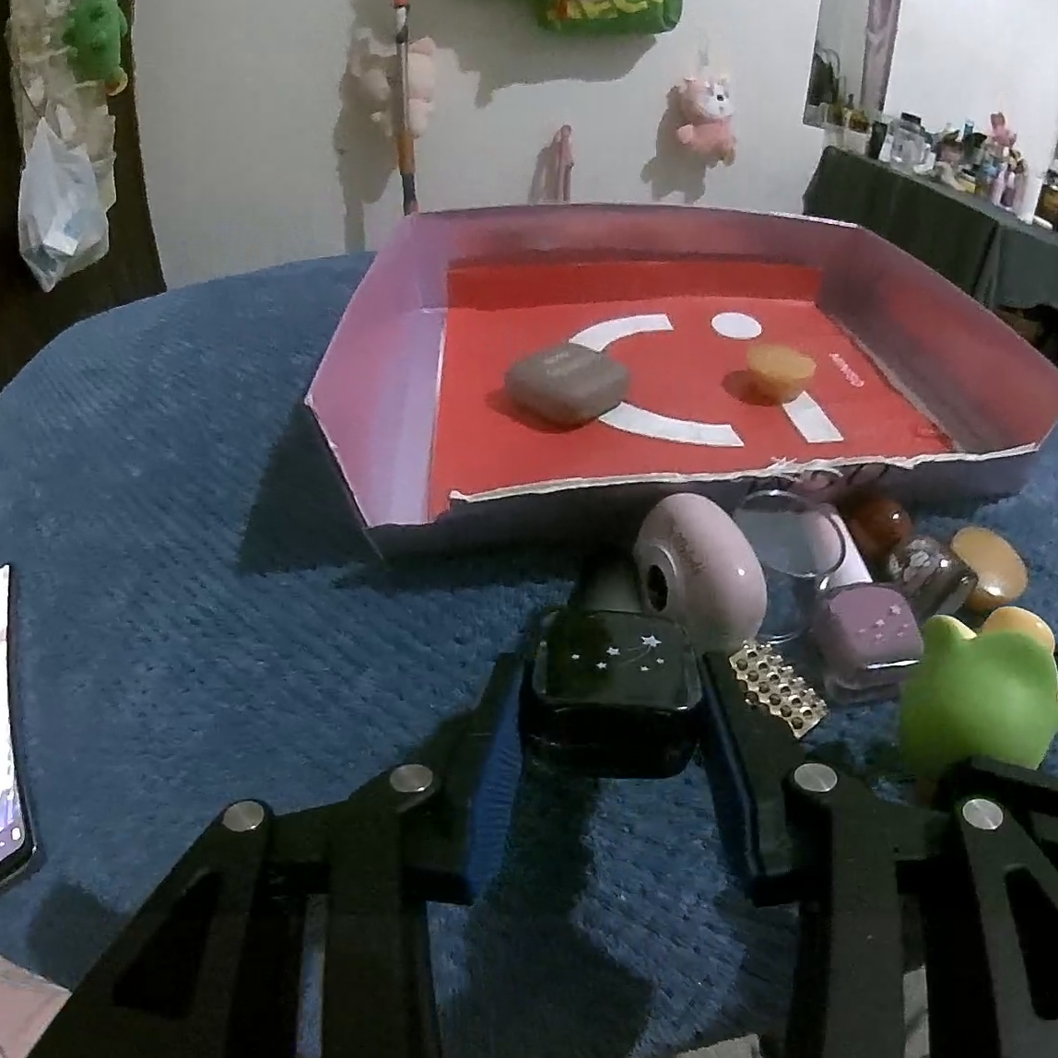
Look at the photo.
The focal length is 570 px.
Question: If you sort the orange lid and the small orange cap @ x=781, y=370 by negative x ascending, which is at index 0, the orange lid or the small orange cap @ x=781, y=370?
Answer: the orange lid

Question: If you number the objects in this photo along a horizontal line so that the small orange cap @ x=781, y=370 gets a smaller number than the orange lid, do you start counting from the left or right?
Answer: left

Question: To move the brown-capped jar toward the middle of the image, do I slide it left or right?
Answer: left

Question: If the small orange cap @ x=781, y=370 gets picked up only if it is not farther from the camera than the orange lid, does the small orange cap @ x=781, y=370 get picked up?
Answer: no

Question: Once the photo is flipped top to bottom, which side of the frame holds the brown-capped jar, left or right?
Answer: right

